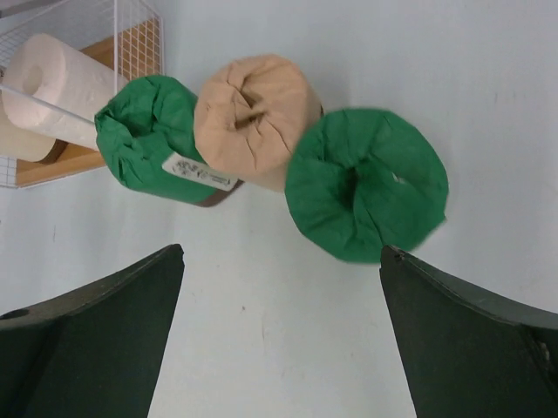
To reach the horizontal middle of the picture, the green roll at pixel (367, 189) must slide left.
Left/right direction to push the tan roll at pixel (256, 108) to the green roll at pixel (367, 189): right.
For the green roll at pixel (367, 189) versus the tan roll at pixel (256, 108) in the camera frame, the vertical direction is down.
